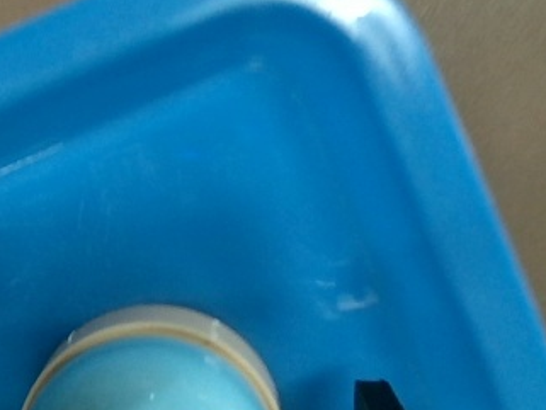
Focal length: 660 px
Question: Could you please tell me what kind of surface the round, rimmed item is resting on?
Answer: A shiny blue tray

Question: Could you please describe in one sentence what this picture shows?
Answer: The picture is a slightly blurry close-up of the corner of a glossy blue tray on a brownish surface, with a round light-blue item with a tan and whitish rim partly in view and a small dark shape at the bottom edge.

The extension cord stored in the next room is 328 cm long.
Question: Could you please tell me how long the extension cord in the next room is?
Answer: 328 cm

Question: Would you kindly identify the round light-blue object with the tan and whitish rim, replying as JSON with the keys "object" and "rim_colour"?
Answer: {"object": "round bowl-like or cup-like item", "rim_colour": "tan and whitish"}

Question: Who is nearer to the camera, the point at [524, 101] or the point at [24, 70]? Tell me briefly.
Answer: The point at [24, 70] is closer to the camera.

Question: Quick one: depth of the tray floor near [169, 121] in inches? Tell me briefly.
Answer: Estimated at 6.3 inches.

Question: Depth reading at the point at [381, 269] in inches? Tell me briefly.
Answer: Around 6.6 inches.

